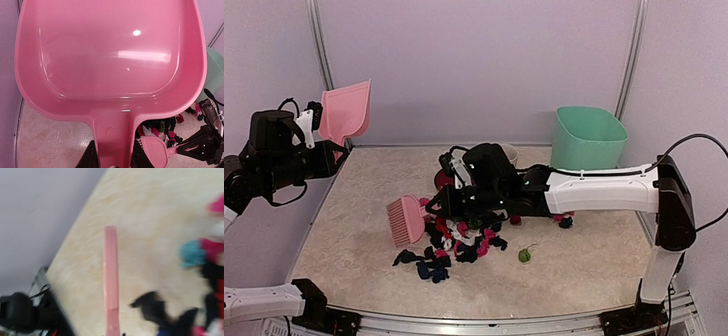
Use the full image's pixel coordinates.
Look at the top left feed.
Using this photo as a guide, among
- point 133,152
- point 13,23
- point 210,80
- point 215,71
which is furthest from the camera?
point 210,80

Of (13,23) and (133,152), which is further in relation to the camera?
(13,23)

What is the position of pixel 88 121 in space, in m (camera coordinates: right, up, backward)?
(-0.014, -0.021, -0.069)

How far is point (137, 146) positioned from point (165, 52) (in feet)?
0.249

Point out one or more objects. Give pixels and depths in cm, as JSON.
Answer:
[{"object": "dustpan", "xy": [108, 52], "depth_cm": 9.5}]

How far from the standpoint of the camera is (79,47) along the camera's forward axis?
9.4cm

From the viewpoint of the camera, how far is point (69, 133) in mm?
393

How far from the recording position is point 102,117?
0.071 metres

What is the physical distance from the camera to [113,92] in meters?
0.096

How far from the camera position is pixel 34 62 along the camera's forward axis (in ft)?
0.276

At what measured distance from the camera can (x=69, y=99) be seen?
94 mm

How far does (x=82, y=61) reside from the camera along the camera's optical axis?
0.311 ft

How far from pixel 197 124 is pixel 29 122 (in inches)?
29.85

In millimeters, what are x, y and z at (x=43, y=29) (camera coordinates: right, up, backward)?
(-60, 48, -89)

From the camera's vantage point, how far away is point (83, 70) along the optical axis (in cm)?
9.5

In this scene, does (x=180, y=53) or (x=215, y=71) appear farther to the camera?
(x=215, y=71)

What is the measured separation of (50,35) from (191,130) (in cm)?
64.0

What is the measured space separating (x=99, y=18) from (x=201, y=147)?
0.316 metres
